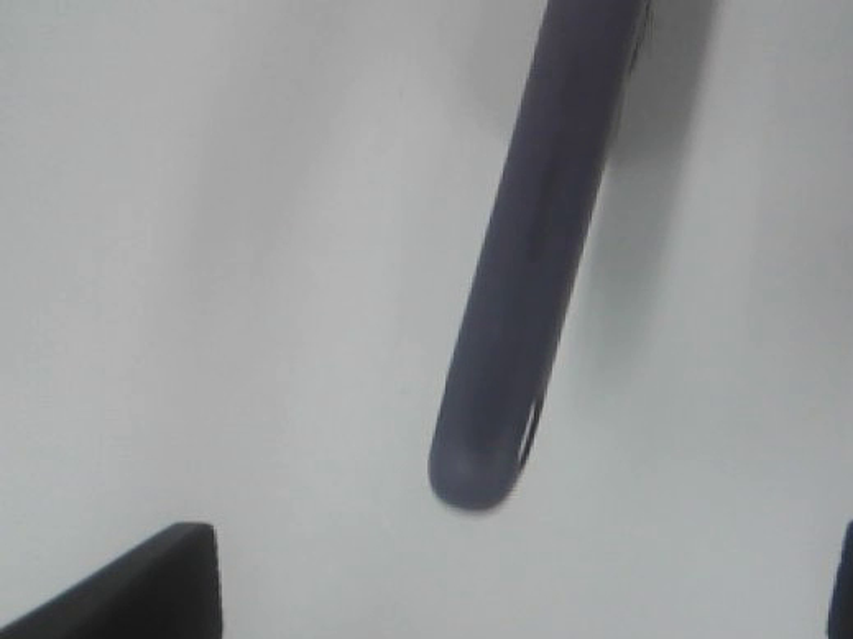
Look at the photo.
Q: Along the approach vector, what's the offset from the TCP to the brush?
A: 12.2 cm
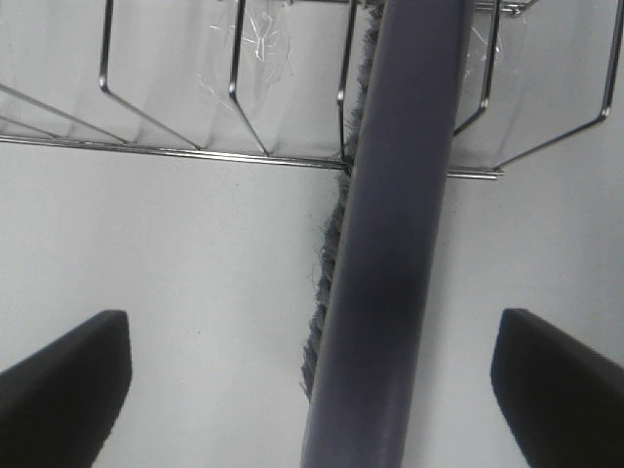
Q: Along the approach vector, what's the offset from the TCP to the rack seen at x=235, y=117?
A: 15.6 cm
